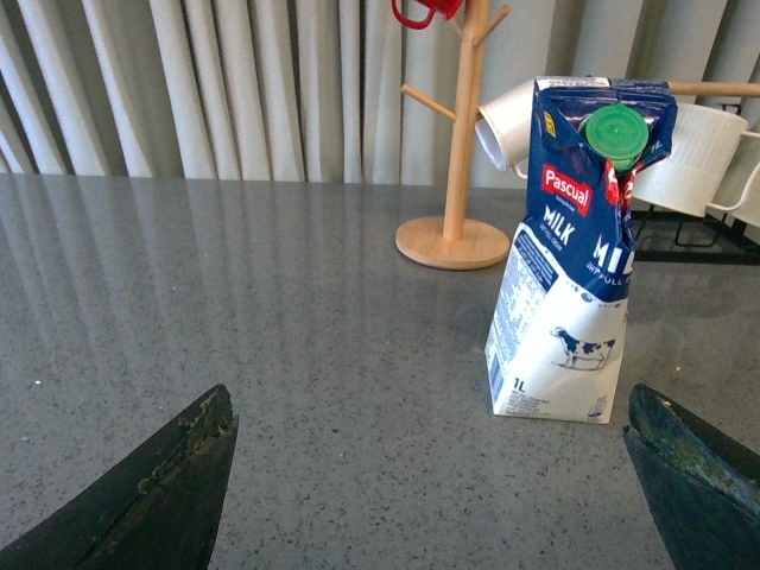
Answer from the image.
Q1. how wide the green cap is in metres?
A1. Close to 0.031 m.

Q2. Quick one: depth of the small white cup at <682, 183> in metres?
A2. 0.459 m or so.

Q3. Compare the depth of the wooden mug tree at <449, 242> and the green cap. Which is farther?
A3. Looks like the wooden mug tree.

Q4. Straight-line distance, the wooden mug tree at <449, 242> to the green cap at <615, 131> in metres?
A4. Close to 0.295 m.

